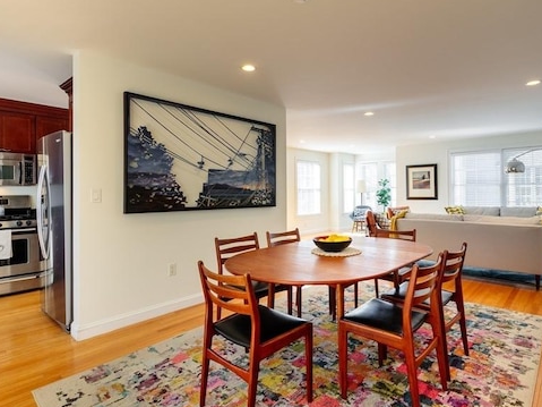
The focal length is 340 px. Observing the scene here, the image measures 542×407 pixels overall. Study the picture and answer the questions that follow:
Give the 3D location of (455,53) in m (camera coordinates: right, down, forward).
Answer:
(1.57, -1.27, 2.67)

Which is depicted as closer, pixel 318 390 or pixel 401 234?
pixel 318 390

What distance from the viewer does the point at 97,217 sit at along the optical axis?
9.92 ft

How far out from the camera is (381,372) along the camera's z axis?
7.18 feet

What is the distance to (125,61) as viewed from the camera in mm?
3075

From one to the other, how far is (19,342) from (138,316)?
0.87 meters

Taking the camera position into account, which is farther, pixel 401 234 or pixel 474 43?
pixel 401 234

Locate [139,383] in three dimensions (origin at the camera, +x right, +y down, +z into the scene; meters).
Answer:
(-0.82, 1.13, 2.26)

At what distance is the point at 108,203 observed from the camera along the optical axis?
3073 millimetres

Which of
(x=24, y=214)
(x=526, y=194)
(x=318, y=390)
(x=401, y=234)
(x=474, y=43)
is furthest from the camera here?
(x=526, y=194)

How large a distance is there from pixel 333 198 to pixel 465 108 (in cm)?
541

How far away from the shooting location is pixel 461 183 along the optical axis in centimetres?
739

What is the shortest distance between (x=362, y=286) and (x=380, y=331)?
2.46 m

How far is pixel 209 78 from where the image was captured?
3.47m

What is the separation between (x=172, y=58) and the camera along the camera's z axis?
296cm

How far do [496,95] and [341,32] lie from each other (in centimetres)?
271

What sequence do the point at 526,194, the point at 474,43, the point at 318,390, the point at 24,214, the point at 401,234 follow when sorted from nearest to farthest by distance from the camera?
1. the point at 318,390
2. the point at 474,43
3. the point at 401,234
4. the point at 24,214
5. the point at 526,194

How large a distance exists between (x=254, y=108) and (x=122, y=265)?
90.2 inches

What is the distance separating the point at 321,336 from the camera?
9.11 feet

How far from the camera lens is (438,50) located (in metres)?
2.61

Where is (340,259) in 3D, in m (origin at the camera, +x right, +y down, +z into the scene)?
(0.48, 0.38, 2.27)

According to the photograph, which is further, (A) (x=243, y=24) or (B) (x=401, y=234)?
(B) (x=401, y=234)

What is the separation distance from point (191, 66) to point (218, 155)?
984 millimetres
